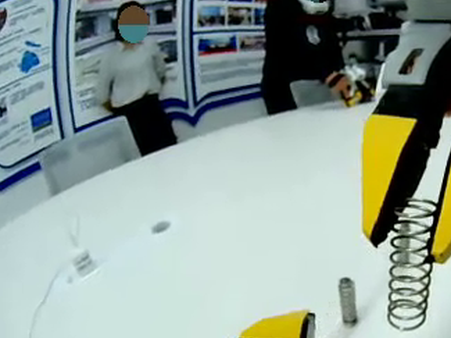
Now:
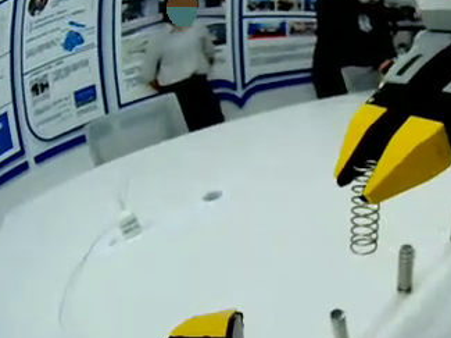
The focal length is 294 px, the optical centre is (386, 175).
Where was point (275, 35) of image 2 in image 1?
[225, 50]
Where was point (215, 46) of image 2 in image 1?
[167, 64]
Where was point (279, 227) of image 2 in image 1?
[229, 257]
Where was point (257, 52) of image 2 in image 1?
[208, 68]
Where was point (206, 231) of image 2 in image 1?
[159, 265]
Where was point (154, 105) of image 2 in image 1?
[107, 128]
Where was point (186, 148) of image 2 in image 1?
[141, 173]
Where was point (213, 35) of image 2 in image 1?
[164, 52]
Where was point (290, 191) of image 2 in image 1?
[239, 217]
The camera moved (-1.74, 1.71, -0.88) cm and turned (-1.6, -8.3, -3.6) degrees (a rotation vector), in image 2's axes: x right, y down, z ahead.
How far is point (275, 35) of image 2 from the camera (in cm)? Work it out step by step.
Match in image 1: (225, 50)
Lens distortion: too large to triangulate
Estimated depth ≈ 212.0 cm
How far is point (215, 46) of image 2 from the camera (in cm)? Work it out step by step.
Match in image 1: (167, 64)
Lens distortion: too large to triangulate
Estimated depth ≈ 175.1 cm
